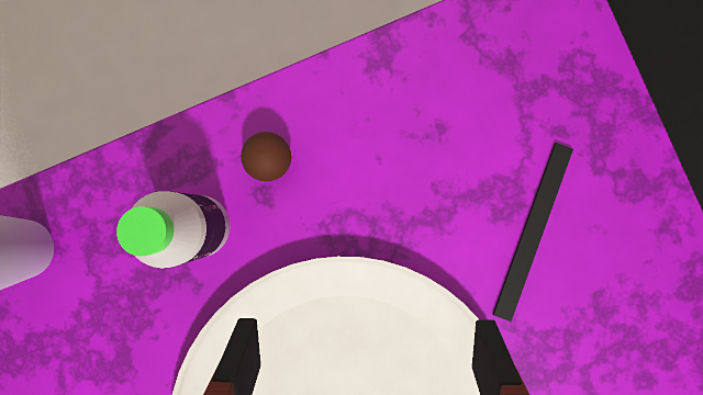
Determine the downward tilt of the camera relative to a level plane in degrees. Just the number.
88
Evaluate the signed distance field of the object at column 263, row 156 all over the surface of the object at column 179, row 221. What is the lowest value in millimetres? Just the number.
36
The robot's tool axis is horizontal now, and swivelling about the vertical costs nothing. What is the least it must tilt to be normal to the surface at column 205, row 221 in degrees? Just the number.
1
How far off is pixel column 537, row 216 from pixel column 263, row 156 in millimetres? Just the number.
228
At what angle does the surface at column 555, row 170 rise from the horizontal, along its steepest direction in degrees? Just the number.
0
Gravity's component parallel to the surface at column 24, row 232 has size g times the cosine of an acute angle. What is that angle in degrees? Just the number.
7
